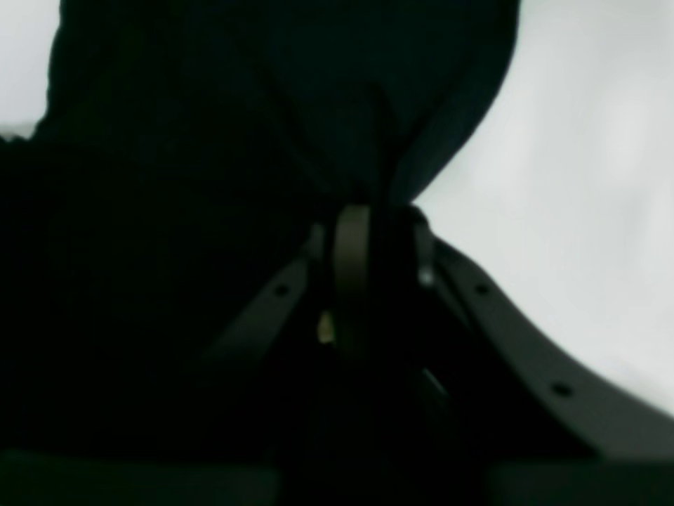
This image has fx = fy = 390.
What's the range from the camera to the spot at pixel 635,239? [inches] 4.2 in
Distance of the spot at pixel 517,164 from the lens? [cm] 12.0 cm
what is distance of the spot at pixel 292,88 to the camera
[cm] 14.2 cm
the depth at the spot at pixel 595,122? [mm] 112 mm
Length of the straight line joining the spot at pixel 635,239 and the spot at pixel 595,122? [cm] 3.9 cm
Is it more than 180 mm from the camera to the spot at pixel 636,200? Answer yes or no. No
